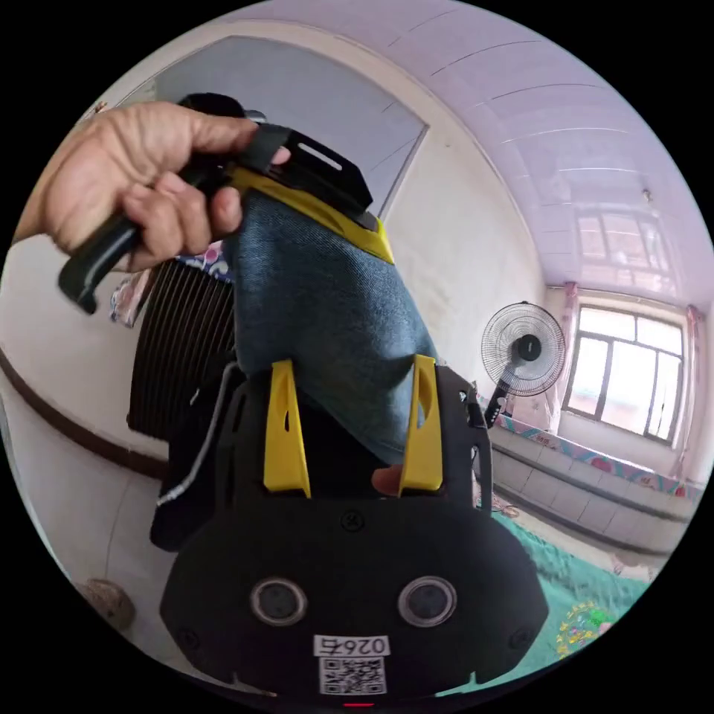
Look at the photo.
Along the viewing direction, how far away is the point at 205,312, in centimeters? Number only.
73.3
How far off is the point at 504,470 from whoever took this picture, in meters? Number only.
1.327
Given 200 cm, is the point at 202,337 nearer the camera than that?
yes
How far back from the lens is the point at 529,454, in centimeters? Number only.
120.5
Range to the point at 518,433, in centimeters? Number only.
134.2
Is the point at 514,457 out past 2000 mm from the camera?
no
